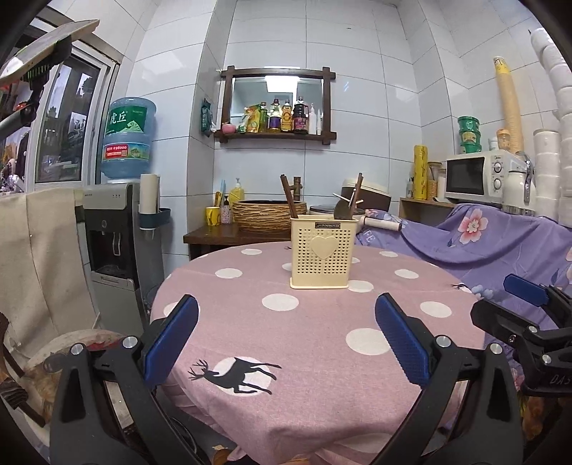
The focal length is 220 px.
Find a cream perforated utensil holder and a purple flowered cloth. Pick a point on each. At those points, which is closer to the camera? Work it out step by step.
Cream perforated utensil holder: pixel (322, 241), depth ≈ 44.8 cm
Purple flowered cloth: pixel (475, 231), depth ≈ 65.2 cm
Compare the depths: 44.8 < 65.2
Answer: cream perforated utensil holder
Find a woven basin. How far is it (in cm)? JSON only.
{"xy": [253, 215], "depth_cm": 98.8}
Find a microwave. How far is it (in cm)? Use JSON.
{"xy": [467, 181], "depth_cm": 82.1}
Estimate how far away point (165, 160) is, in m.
0.947
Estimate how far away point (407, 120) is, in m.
1.294
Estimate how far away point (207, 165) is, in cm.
123.1
